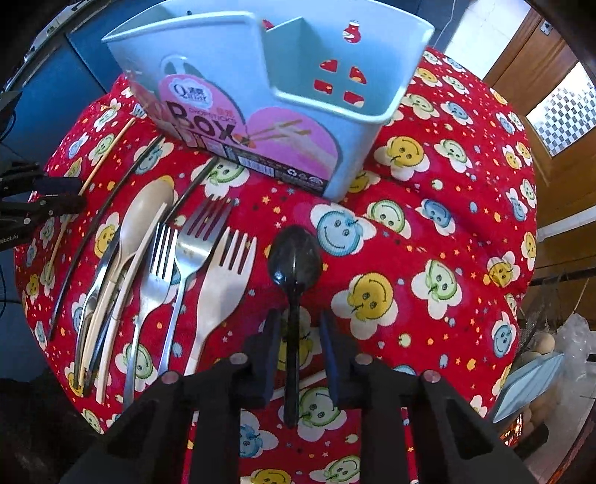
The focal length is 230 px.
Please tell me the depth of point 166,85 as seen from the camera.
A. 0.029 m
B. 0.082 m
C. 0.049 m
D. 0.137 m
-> B.
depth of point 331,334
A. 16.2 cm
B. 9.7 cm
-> B.
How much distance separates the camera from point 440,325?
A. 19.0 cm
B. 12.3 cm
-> B.
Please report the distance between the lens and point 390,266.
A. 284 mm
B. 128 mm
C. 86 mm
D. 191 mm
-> B.
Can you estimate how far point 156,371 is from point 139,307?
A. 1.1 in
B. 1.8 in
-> B.
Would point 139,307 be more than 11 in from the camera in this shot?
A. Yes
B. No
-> B.
